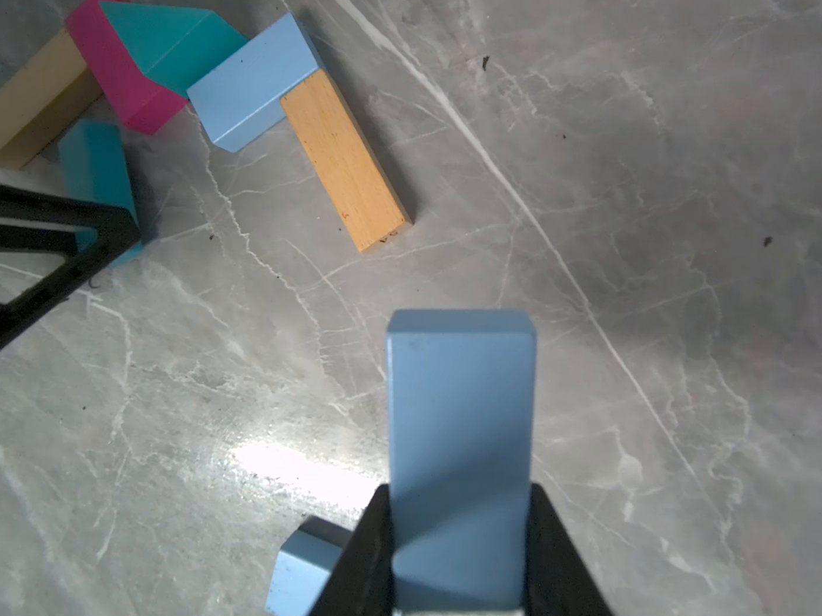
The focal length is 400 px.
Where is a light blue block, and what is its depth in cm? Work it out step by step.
Pixel: (237, 96)
Opposite edges: (204, 127), (312, 44)
Span in pixels = √((312 − 204)² + (127 − 44)²) = 136 px
True span ≈ 6.1 cm
Distance = focal length × true span ÷ span in pixels = 400 × 6.1 ÷ 136 = 17.9 cm
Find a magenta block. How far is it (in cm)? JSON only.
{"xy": [143, 101], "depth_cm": 18.7}
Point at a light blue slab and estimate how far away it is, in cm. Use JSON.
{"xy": [307, 556], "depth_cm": 17.7}
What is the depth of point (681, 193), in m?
0.165
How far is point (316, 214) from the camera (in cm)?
18.9
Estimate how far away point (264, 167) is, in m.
0.194
